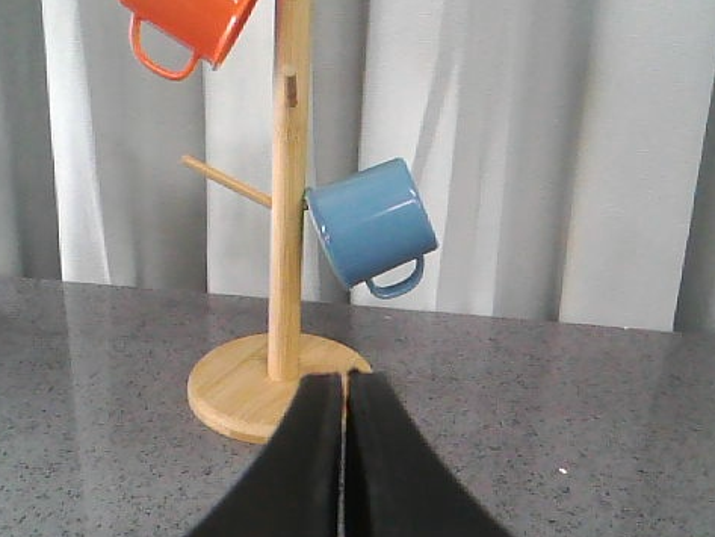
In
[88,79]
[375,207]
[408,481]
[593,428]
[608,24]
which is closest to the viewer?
[408,481]

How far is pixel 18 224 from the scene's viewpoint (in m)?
0.70

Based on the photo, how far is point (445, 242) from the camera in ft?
2.09

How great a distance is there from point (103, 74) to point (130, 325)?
214mm

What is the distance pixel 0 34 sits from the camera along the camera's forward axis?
2.100 ft

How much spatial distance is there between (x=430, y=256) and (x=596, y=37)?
0.22 metres

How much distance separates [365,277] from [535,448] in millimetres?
156

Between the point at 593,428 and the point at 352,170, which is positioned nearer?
the point at 593,428

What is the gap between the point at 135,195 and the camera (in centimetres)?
67.6

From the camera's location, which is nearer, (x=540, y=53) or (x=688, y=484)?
(x=688, y=484)

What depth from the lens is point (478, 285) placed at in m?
0.66

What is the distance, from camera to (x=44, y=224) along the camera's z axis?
0.70 m

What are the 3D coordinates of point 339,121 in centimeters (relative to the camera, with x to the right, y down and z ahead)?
(-1.6, -12.8, 64.0)

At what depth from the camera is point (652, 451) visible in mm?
489

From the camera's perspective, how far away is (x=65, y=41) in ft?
1.98

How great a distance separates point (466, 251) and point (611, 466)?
23.1 cm

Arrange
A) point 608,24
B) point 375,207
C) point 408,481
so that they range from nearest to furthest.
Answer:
point 408,481
point 375,207
point 608,24

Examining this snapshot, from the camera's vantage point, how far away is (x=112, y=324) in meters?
0.61

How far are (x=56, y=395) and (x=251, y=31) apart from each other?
325mm

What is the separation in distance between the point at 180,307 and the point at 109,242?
0.10 metres

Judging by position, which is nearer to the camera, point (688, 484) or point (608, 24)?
point (688, 484)

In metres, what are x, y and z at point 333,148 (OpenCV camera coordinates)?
(-0.021, -0.105, 0.650)

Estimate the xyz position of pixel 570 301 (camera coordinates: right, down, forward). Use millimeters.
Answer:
(188, 29, 656)
